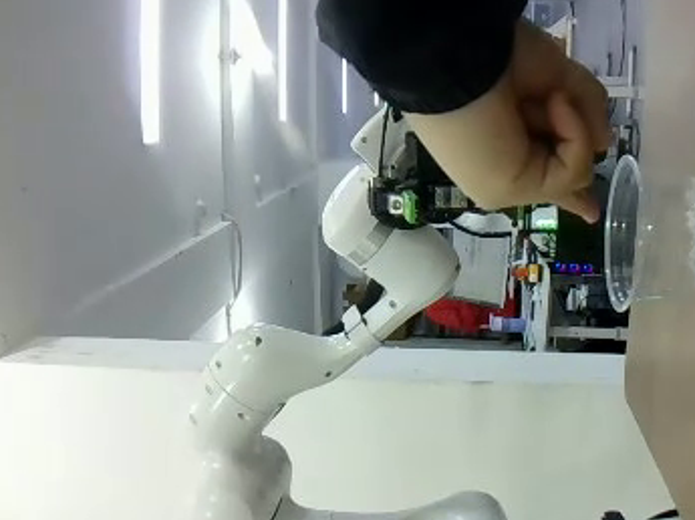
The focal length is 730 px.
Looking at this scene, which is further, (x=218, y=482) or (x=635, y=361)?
(x=635, y=361)

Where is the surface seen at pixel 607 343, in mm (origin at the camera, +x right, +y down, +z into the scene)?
(1176, 369, 3090)

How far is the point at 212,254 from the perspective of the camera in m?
4.099

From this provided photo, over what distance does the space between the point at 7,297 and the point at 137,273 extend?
3.330 ft

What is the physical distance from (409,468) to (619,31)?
3659 millimetres

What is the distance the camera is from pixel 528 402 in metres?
1.884

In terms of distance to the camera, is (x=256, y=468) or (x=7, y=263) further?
(x=7, y=263)

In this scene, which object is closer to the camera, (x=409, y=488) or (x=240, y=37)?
(x=409, y=488)

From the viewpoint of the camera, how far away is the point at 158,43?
3.258 metres

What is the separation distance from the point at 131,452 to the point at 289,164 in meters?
4.050

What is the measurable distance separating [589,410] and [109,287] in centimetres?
197.3

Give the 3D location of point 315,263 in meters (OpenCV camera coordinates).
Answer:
(-0.304, 0.026, 6.735)

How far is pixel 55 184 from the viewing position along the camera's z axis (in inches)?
96.58

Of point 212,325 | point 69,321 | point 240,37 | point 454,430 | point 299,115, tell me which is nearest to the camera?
point 454,430

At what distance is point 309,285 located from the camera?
21.332 ft

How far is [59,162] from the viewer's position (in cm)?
247.7

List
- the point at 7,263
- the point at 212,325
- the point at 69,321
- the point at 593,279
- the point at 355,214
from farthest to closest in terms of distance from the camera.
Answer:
1. the point at 212,325
2. the point at 593,279
3. the point at 69,321
4. the point at 7,263
5. the point at 355,214

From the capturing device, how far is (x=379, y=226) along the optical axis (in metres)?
0.792

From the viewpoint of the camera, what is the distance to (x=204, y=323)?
3983 mm

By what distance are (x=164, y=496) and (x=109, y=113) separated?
1612mm

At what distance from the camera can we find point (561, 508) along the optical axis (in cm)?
190.5

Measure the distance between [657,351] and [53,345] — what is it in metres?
1.986

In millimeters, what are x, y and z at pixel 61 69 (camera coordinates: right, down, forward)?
(-1062, -714, 2467)
